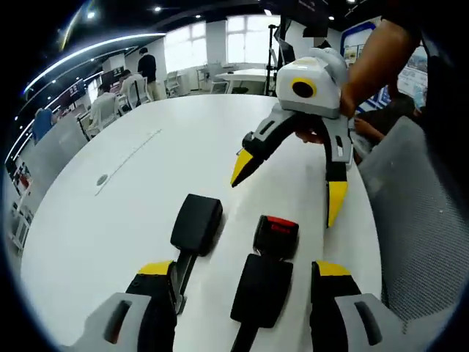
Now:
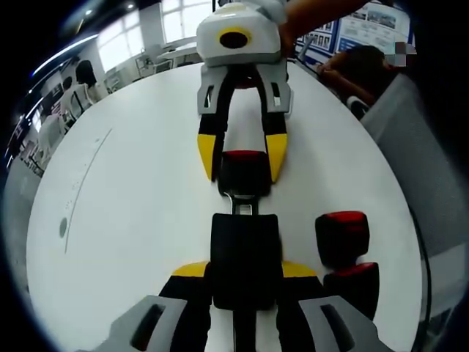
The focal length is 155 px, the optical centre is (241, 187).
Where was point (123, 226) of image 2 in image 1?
[148, 189]
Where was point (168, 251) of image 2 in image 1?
[168, 208]
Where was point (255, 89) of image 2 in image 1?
hidden
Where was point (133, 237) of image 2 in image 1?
[152, 196]
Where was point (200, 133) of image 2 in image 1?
moved
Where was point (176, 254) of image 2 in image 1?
[172, 211]
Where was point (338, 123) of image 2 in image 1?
hidden
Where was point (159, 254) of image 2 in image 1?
[162, 208]
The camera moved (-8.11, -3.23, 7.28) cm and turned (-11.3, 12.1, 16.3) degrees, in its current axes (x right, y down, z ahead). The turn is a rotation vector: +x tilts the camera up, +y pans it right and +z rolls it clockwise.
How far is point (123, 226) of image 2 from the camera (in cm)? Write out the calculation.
Match in image 1: (148, 189)
Lens distortion: too large to triangulate
Depth ≈ 14.1 cm
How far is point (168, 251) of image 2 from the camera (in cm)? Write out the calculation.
Match in image 1: (168, 208)
Lens distortion: too large to triangulate
Depth ≈ 13.0 cm
